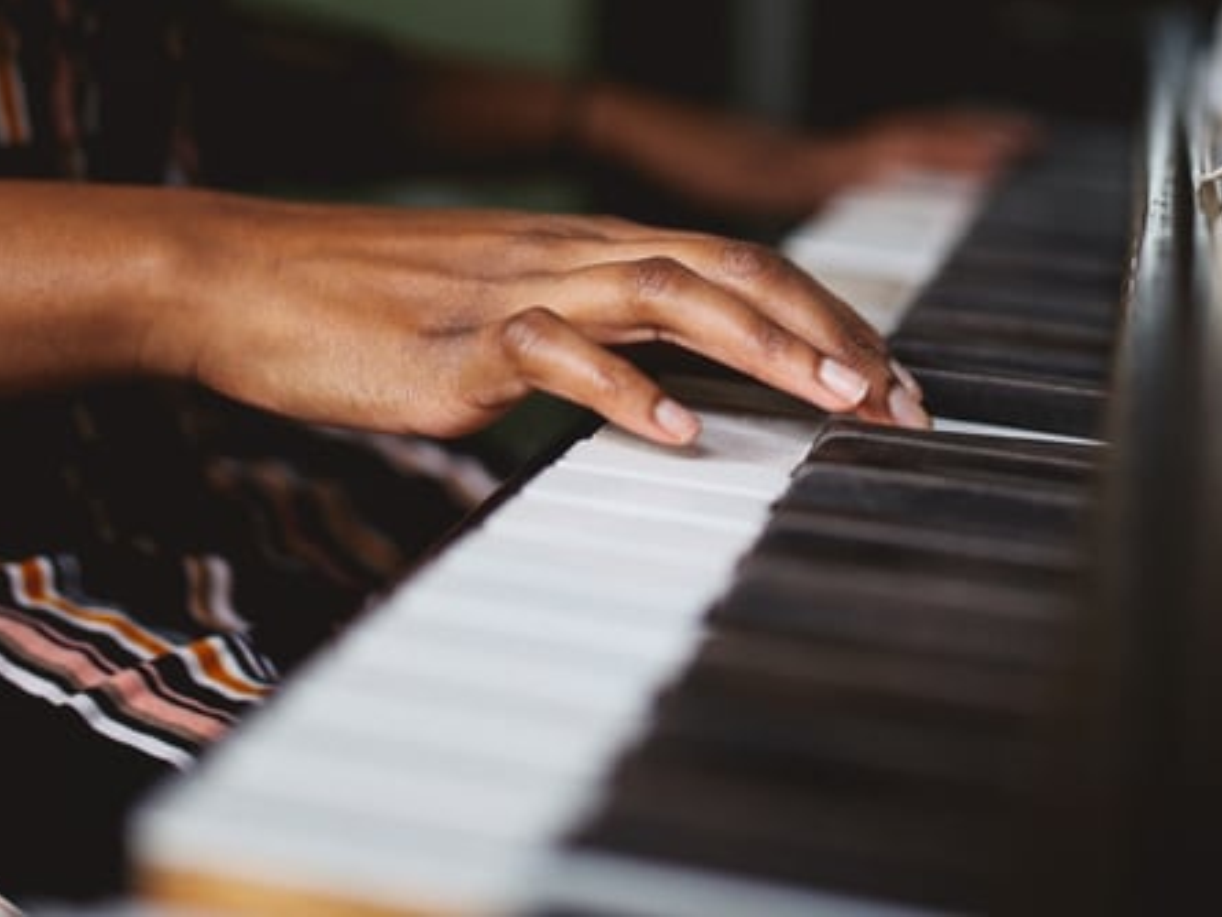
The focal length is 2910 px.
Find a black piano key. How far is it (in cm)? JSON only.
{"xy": [803, 830], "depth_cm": 60.9}
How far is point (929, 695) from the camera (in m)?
0.66
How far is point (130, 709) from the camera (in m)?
0.86
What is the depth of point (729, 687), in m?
0.66
